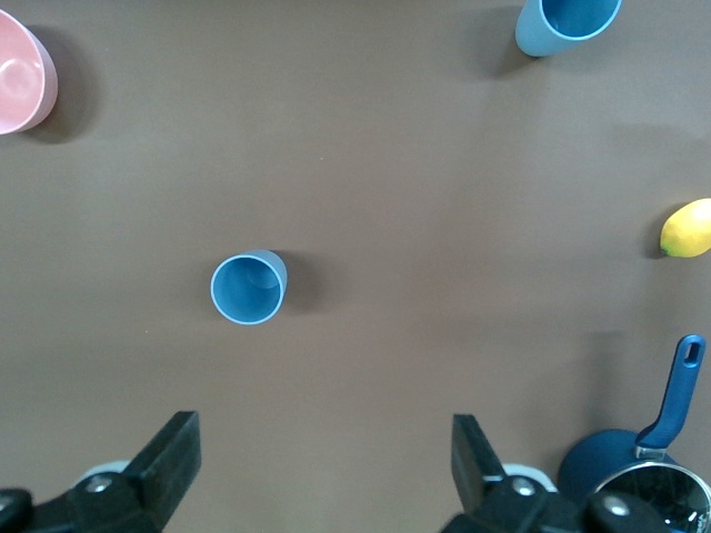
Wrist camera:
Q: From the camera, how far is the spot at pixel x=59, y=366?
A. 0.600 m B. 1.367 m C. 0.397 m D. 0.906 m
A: A
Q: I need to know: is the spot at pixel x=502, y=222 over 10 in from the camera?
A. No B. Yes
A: B
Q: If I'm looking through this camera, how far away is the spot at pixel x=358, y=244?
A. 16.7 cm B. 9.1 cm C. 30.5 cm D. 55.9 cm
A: D
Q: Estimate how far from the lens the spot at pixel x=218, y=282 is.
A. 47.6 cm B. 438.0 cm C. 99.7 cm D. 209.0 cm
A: A
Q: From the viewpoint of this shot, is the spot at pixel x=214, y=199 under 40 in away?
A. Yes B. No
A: A
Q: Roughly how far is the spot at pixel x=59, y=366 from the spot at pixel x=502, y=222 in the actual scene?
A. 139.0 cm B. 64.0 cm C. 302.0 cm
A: B
